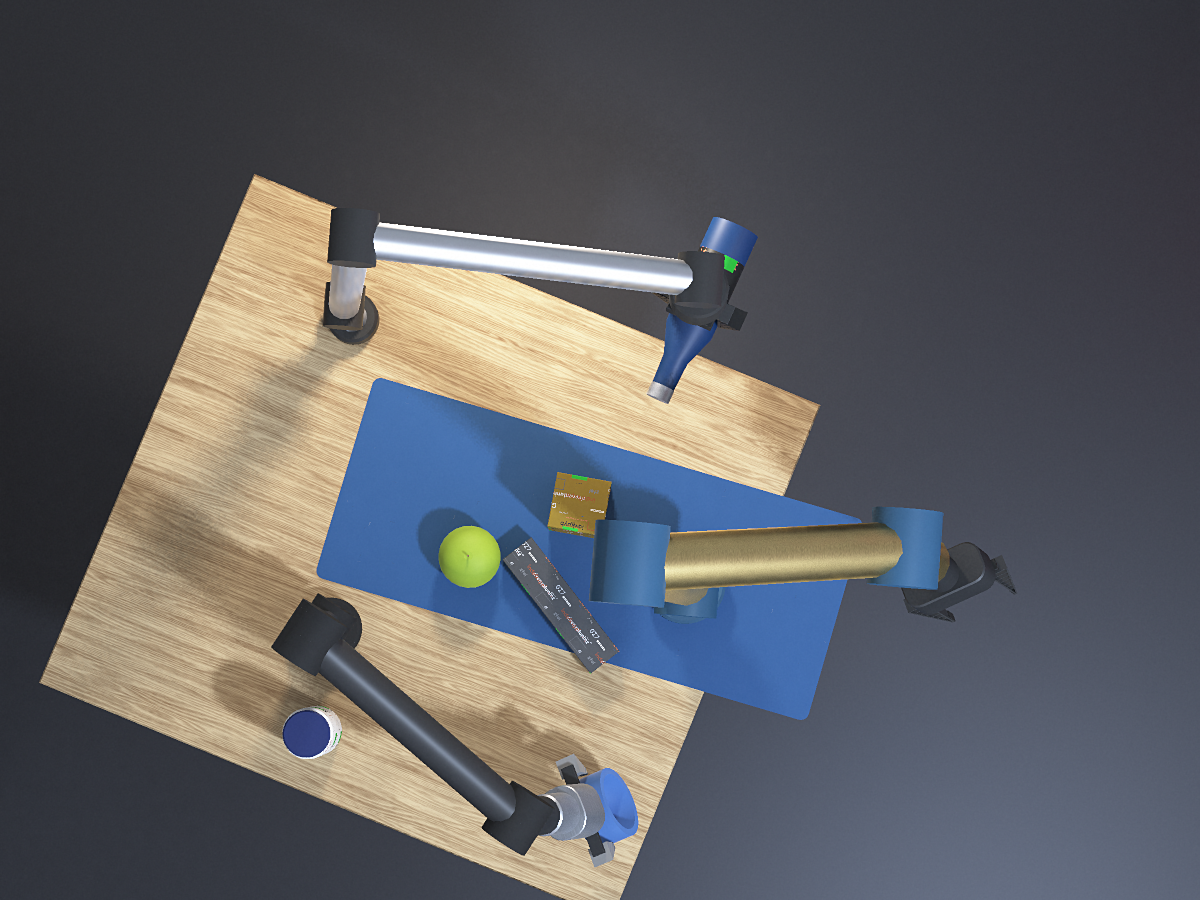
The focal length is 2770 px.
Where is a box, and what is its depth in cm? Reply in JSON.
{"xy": [560, 605], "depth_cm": 367.5}
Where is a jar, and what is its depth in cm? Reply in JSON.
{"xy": [311, 732], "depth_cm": 355.1}
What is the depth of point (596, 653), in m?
3.670
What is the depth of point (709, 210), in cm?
453.8
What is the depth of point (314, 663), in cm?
320.3
